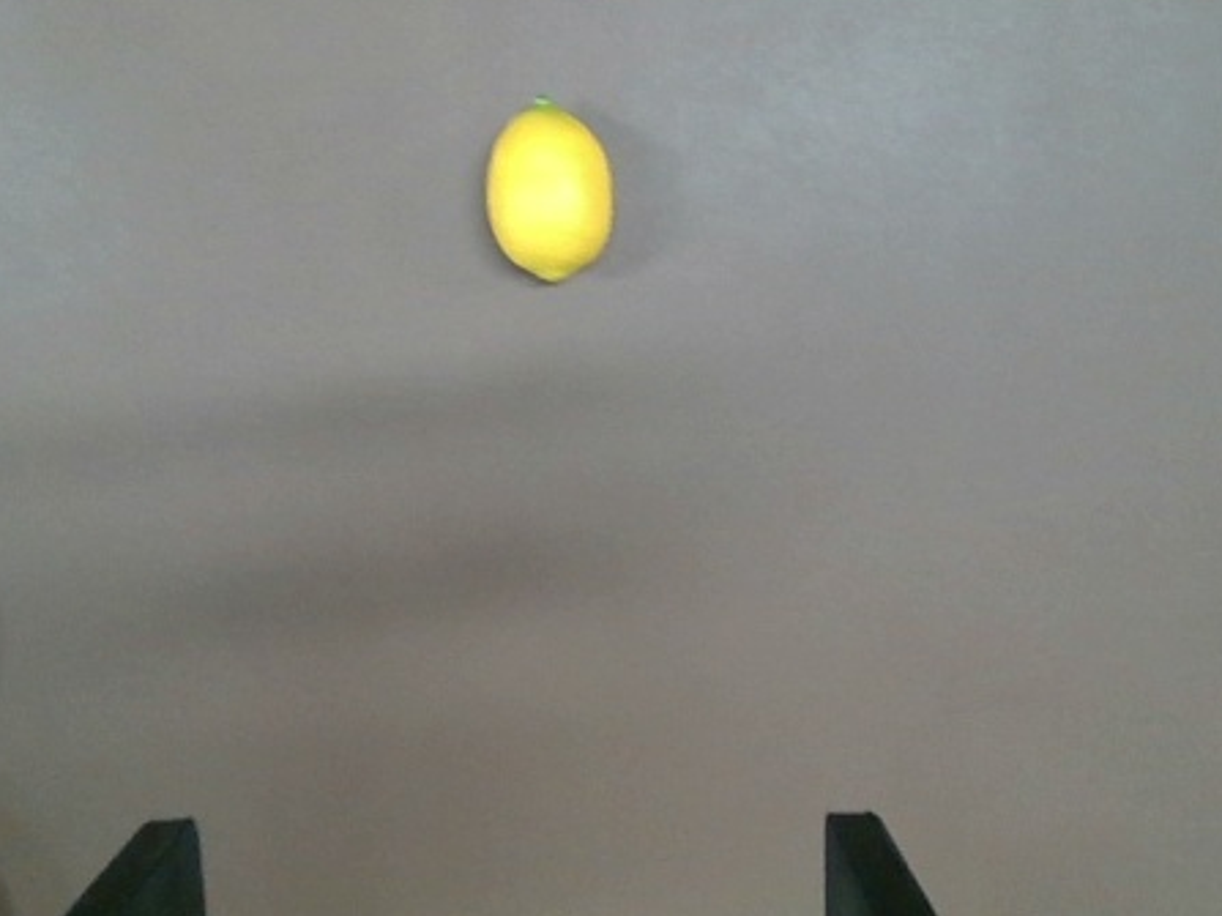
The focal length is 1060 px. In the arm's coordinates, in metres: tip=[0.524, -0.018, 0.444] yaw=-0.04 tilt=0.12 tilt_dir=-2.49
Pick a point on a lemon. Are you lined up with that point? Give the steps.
Lemon: pixel (550, 192)
Going straight down, the gripper lands at: (634, 398)
Error right in the picture ≈ -0.039 m
Error up in the picture ≈ 0.112 m
Picture right, in the arm's axes = (cos(yaw), sin(yaw)) = (cos(-0.04), sin(-0.04)) = (0.999, -0.040)
Picture up, in the arm's axes = (-sin(yaw), cos(yaw)) = (0.040, 0.999)
Move = error right × picture right + error up × picture up = -0.039 × (0.999, -0.040) + 0.112 × (0.040, 0.999) = (-0.034, 0.113) m
Goal = tip + move = (0.524, -0.018) + (-0.034, 0.113) = (0.490, 0.095) m
Length of the move = √((-0.034)² + 0.113²) = 0.118 m
Lined up (within 0.02 m)? 0.118 ≥ 0.02, so no
